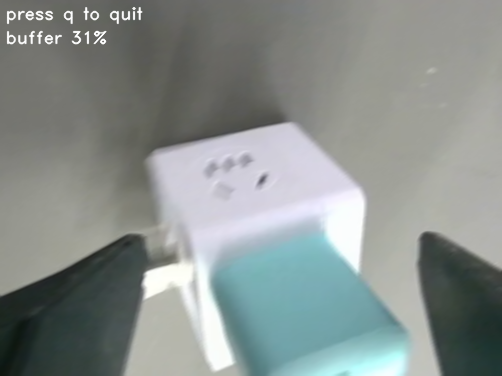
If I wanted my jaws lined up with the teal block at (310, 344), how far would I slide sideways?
right by 0.8 centimeters

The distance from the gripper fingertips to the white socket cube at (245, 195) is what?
about 1.9 centimeters

